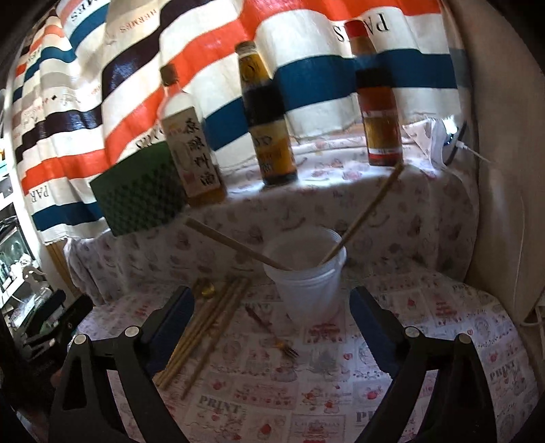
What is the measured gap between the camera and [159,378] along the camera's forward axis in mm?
203

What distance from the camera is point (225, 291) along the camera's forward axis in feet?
1.170

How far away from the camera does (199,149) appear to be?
0.292 m

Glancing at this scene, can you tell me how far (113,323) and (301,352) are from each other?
39.2cm

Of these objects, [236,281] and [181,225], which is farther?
[236,281]

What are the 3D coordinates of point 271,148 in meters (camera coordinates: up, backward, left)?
(0.120, -0.294, 0.001)

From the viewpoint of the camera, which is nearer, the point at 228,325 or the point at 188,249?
the point at 228,325

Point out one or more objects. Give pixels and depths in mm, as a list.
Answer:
- white cup (307, 276): 204 mm
- counter (340, 391): 162 mm

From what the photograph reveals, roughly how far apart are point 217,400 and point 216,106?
1.375ft

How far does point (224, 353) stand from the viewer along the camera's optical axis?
0.240 m

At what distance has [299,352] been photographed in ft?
0.728

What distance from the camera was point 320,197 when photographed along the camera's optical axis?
11.25 inches

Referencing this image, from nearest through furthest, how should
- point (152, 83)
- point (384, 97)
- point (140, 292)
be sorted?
point (384, 97)
point (152, 83)
point (140, 292)

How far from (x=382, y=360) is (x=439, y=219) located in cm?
30.2

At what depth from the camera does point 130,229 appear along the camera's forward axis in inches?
13.23

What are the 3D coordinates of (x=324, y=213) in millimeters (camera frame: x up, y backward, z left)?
(24, -296, -75)

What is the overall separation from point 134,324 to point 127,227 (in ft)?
0.625

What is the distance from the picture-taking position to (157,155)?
29.5cm
